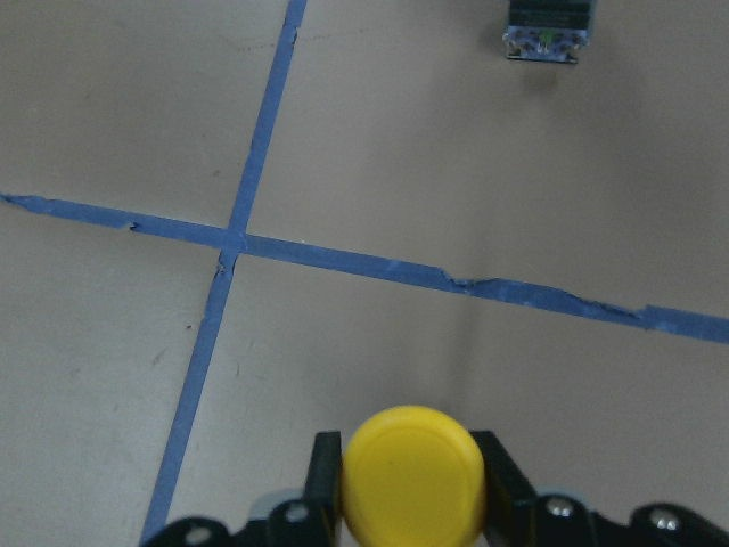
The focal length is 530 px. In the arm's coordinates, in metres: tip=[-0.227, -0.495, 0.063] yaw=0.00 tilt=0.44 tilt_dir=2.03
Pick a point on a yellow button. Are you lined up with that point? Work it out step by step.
Yellow button: at (414, 479)
Going straight down, the gripper lands at: (405, 464)
Offset right in the picture ≈ 0.005 m
Offset up in the picture ≈ -0.003 m
Picture right, in the arm's axes = (cos(yaw), sin(yaw)) = (cos(0.00), sin(0.00)) = (1.000, 0.000)
Picture up, in the arm's axes = (-sin(yaw), cos(yaw)) = (0.000, 1.000)
Move = offset right × picture right + offset up × picture up = 0.005 × (1.000, 0.000) + (-0.003) × (0.000, 1.000) = (0.005, -0.003) m
Target = tip + move = (-0.227, -0.495) + (0.005, -0.003) = (-0.222, -0.498) m
Distance to move = √(0.005² + (-0.003)²) = 0.006 m
Lined up (within 0.02 m)? 0.006 < 0.02, so yes
